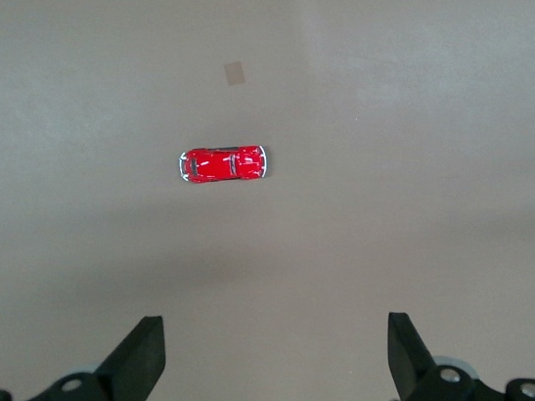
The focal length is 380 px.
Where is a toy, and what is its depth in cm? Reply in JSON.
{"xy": [222, 163], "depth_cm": 50.1}
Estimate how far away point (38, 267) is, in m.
0.54
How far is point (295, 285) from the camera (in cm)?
55.2
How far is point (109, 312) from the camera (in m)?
0.55
